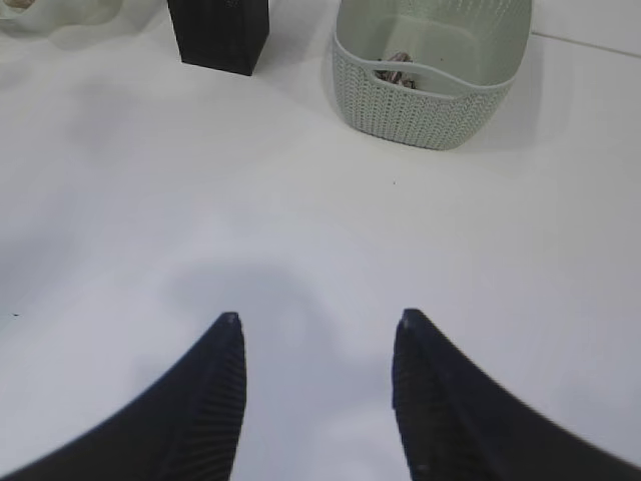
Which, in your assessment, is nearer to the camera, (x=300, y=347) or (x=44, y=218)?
(x=300, y=347)

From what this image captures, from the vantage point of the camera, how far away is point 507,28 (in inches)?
18.35

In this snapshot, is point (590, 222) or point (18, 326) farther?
point (590, 222)

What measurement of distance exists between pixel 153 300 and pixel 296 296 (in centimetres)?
10.3

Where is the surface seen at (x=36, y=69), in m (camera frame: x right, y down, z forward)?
(-0.274, -0.145, 0.475)

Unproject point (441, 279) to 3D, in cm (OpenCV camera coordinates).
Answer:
(9.1, 4.5, 37.6)

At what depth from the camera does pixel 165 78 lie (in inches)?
18.75

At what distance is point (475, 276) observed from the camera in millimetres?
379

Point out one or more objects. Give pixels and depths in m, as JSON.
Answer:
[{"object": "green basket", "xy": [431, 95], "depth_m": 0.371}]

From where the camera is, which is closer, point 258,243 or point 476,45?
point 258,243

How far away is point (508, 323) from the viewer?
1.180ft

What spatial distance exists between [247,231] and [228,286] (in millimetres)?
48

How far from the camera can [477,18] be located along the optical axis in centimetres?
51.7

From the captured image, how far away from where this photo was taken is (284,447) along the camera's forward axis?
1.019 feet

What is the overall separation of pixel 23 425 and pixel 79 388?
37mm

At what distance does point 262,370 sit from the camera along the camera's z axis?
335 mm

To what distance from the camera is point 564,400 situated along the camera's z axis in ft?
1.093

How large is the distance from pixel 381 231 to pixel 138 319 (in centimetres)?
19.3
